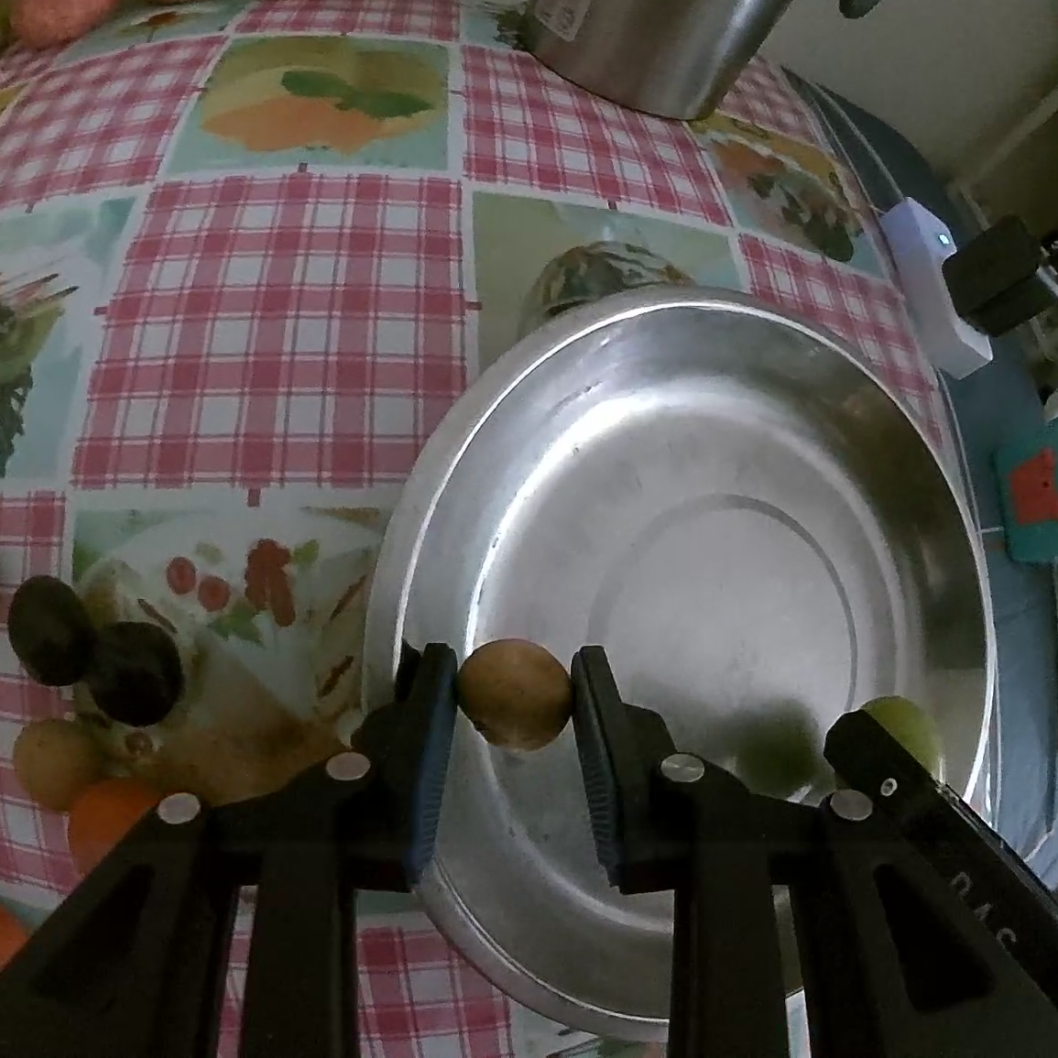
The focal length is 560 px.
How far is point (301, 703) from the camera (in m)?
0.134
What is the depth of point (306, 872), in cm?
5.4
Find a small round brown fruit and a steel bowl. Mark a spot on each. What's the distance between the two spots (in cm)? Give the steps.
Small round brown fruit: at (515, 692), depth ≈ 10.8 cm
Steel bowl: at (682, 481), depth ≈ 17.7 cm
Difference in the image plane ≈ 7.2 cm
Depth difference = 17.7 - 10.8 = 6.9 cm
Distance = sqrt(difference in the image plane^2 + depth difference^2) = sqrt(7.2^2 + 6.9^2) = 10.0 cm
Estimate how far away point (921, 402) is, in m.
0.228
